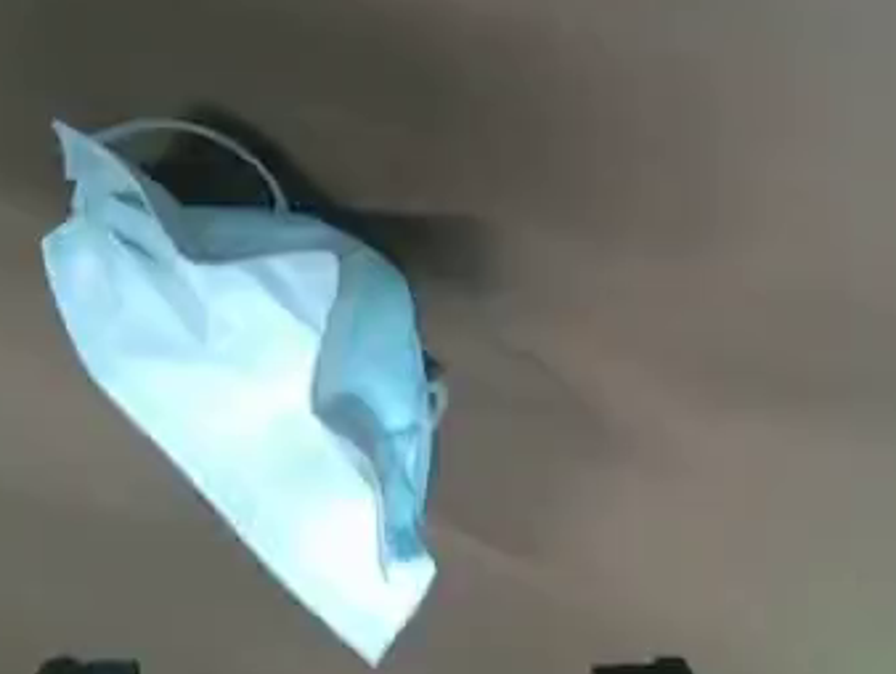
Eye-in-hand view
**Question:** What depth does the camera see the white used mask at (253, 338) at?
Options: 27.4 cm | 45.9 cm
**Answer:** 27.4 cm

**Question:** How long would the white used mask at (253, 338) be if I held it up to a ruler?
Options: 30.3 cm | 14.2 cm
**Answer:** 14.2 cm

